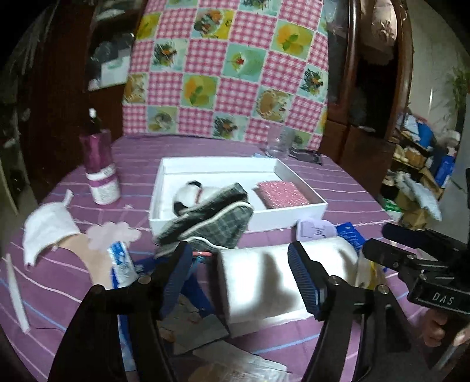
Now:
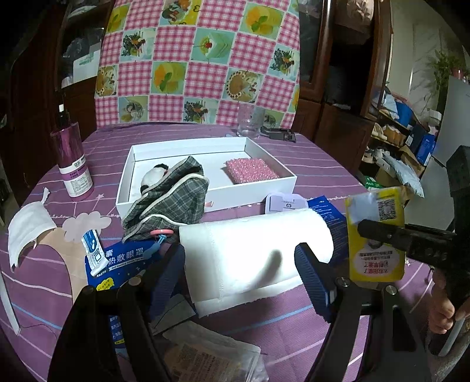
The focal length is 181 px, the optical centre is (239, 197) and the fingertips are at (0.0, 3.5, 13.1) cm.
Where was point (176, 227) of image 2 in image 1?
[215, 250]
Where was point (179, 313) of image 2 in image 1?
[212, 332]
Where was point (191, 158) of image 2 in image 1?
[238, 185]
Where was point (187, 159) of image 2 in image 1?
[234, 186]
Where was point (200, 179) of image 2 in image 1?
[247, 207]
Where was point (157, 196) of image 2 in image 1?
[198, 218]
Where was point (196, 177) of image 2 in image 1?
[243, 205]
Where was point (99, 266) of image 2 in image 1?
[127, 281]
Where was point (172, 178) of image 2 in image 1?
[215, 202]
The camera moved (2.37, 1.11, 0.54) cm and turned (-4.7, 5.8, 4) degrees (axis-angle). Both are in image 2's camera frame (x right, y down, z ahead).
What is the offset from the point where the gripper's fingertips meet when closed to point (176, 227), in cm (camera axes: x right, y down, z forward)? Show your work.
Same point in image 1: (215, 250)
Lens distortion: too large to triangulate
Depth: about 16.7 cm
Right of the camera: about -6.1 cm
Down from the camera: about 3.0 cm
Offset = (right, down, depth) - fingertips = (-6.1, 3.0, 16.7) - (0.0, 3.5, 13.1) = (-6.1, -0.5, 3.6) cm
Between the fingers? no
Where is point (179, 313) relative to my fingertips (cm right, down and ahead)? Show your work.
Same point in image 1: (212, 332)
Lens distortion: too large to triangulate
Depth: about 12.9 cm
Right of the camera: about -5.2 cm
Down from the camera: about 10.2 cm
Offset = (right, down, depth) - fingertips = (-5.2, 10.2, 12.9) - (0.0, 3.5, 13.1) = (-5.2, 6.7, -0.2) cm
Between the fingers? no
